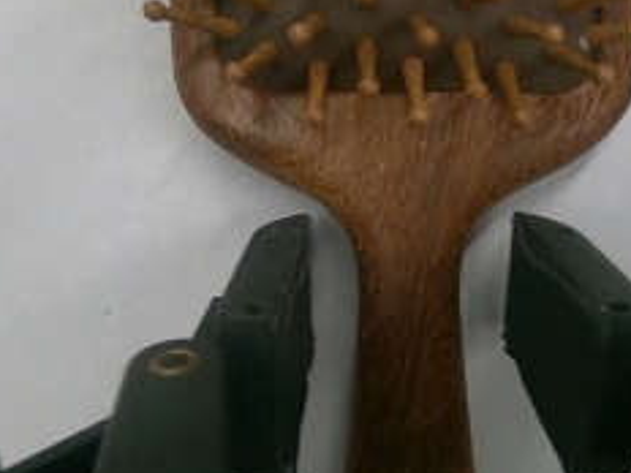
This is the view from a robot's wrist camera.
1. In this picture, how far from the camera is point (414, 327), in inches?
4.0 in.
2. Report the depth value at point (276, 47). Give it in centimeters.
9.7 cm.
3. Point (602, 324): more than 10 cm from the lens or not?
No.
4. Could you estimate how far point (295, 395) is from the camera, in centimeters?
8.0 cm.
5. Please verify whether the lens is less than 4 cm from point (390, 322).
No.
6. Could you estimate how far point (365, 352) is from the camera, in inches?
4.0 in.
